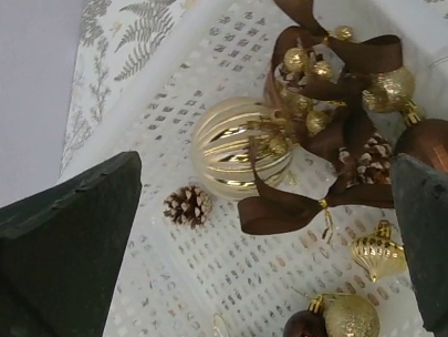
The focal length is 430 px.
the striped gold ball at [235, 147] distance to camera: 11 inches
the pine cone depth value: 14 inches
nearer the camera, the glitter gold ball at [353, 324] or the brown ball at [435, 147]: the brown ball
